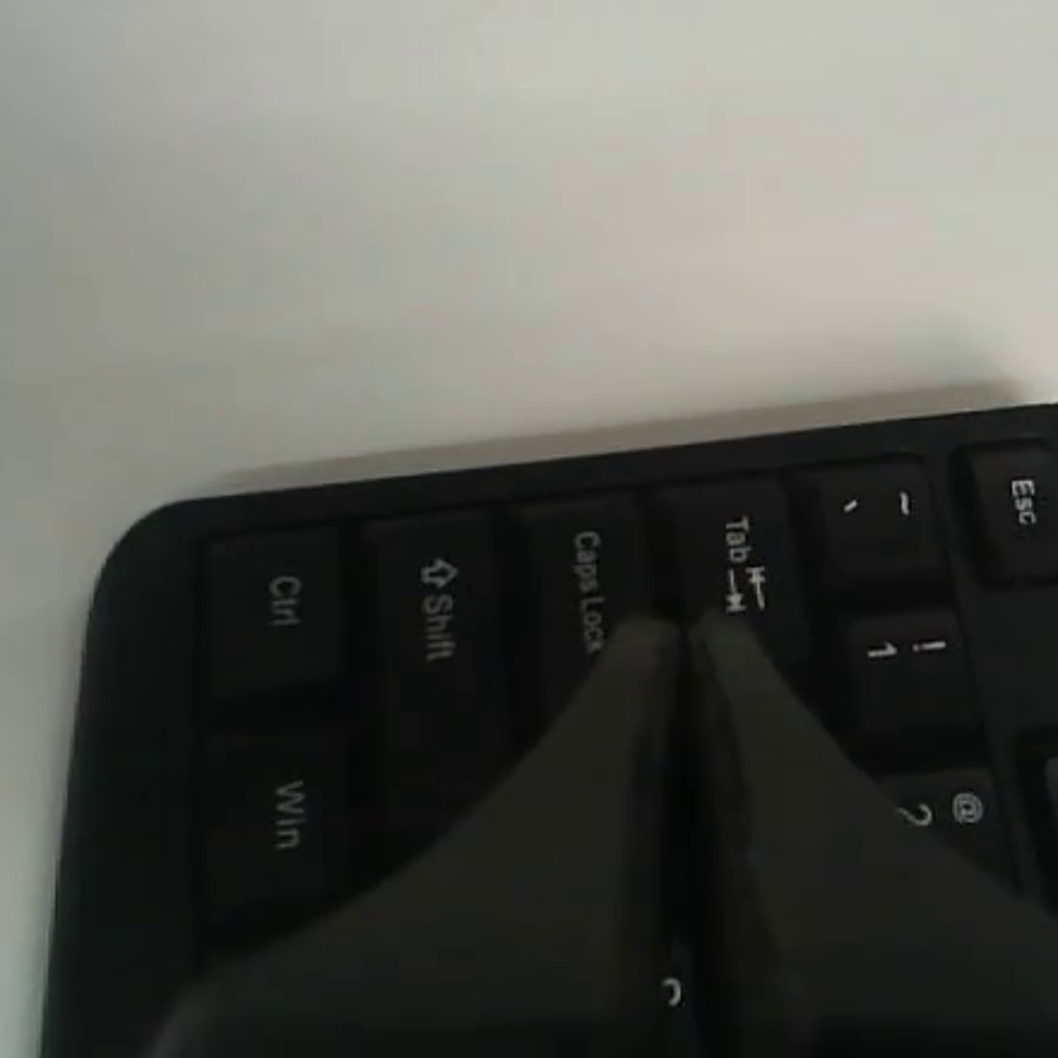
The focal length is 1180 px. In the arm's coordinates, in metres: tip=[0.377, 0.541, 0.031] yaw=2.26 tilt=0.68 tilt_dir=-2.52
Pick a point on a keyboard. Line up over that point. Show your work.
Keyboard: pixel (323, 667)
Spot straight below the gripper: (653, 779)
Error right in the picture ≈ -0.041 m
Error up in the picture ≈ 0.012 m
Picture right, in the arm's axes = (cos(yaw), sin(yaw)) = (cos(2.26), sin(2.26)) = (-0.636, 0.772)
Picture up, in the arm's axes = (-sin(yaw), cos(yaw)) = (-0.772, -0.636)
Move = error right · picture right + error up · picture up = -0.041 · (-0.636, 0.772) + 0.012 · (-0.772, -0.636) = (0.017, -0.039) m
Target = tip + move = (0.377, 0.541) + (0.017, -0.039) = (0.394, 0.502) m
Length of the move = √(0.017² + (-0.039)²) = 0.043 m
Lined up before moving (within 0.02 m)? 0.043 ≥ 0.02, so no
